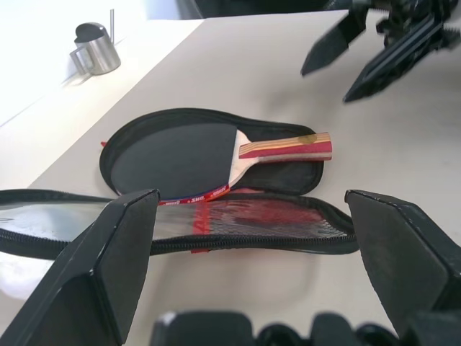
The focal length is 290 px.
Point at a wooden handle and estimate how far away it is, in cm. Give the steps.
Pixel: (312, 147)
Endpoints: (239, 149), (330, 146)
Size in pixels = √((330 - 239)² + (149 - 146)²) = 91 px
Physical size ≈ 9.5 cm
Depth = focal length × physical size / size in pixels = 290 × 9.5 / 91 = 30.3 cm
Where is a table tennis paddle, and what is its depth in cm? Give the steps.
Pixel: (194, 162)
Endpoints: (111, 175), (330, 142)
Size in pixels = √((330 - 111)² + (175 - 142)²) = 221 px
Physical size ≈ 24.9 cm
Depth = focal length × physical size / size in pixels = 290 × 24.9 / 221 = 32.7 cm
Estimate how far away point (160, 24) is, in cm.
81.1
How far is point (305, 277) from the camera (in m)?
0.21
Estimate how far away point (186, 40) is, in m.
0.66
